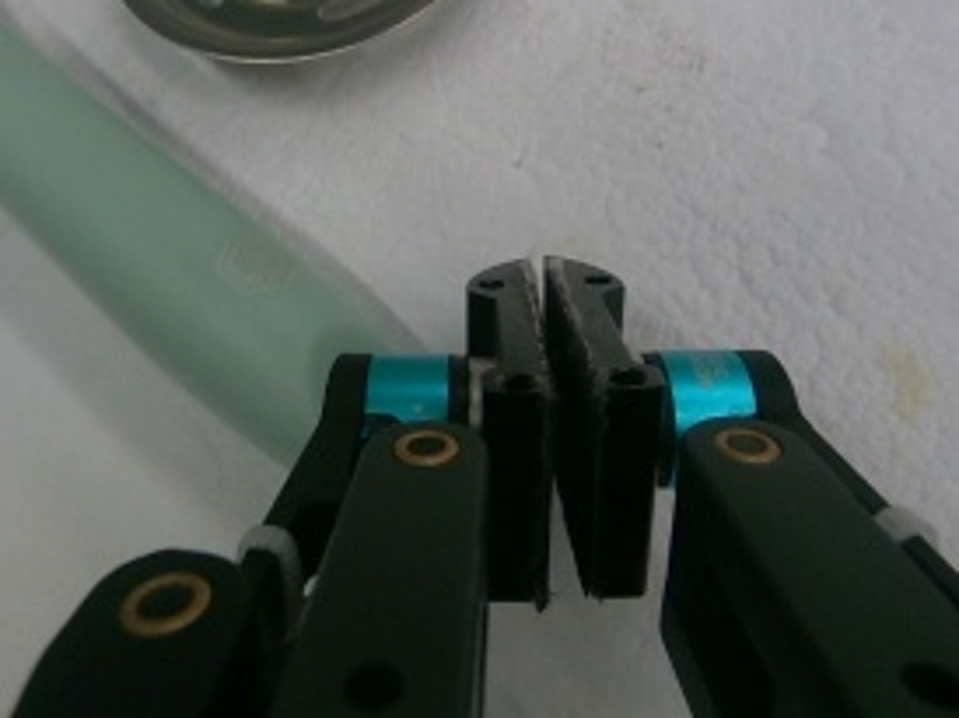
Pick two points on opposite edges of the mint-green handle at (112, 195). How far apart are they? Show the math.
Physical span: about 2.4 cm
Edge pixels: (60, 262), (151, 147)
Span in pixels = sqrt((151 - 60)^2 + (262 - 147)^2) = 147 px
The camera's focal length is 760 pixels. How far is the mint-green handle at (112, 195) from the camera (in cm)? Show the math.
Distance from the camera = focal length * physical span / span in pixels = 760 * 2.4 / 147 = 12.4 cm
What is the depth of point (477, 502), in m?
0.061
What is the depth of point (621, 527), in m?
0.075
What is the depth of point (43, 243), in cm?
12.9
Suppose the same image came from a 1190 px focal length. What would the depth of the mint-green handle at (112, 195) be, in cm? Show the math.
Distance from the camera = focal length * physical span / span in pixels = 1190 * 2.4 / 147 = 19.4 cm
